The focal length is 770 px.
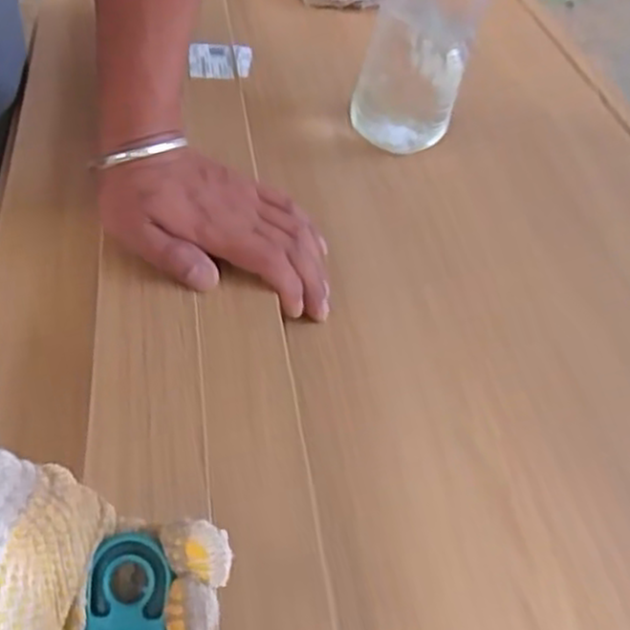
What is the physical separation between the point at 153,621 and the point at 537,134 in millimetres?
587

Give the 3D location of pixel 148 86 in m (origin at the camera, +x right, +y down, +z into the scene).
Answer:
(-0.102, -0.140, 0.453)

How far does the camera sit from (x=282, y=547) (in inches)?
14.31

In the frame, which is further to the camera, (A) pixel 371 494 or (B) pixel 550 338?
(B) pixel 550 338

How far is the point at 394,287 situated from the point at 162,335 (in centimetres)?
19.0

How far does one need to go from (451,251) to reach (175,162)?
22.3cm

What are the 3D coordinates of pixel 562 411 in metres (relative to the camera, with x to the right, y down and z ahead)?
(0.148, 0.058, 0.500)

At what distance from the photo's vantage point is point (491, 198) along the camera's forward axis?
650 mm

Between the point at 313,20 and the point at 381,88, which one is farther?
the point at 313,20

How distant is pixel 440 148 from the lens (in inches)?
26.76

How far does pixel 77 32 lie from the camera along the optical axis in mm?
729

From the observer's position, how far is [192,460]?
38.6 centimetres

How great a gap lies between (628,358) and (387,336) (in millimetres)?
159

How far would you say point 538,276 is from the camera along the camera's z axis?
59.3 centimetres

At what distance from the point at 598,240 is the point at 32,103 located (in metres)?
0.486

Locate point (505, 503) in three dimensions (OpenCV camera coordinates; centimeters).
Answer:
(10.1, 10.2, 44.4)

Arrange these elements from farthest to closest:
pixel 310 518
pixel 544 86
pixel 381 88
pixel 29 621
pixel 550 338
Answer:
pixel 544 86, pixel 381 88, pixel 550 338, pixel 310 518, pixel 29 621

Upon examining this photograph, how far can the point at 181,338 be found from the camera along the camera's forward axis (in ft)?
1.429

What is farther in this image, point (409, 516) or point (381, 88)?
point (381, 88)

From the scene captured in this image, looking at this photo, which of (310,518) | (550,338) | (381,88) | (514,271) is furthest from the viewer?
(381,88)

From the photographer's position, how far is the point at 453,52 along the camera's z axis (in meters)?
0.605

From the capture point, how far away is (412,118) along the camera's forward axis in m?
0.653

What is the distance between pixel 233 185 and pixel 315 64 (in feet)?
0.995
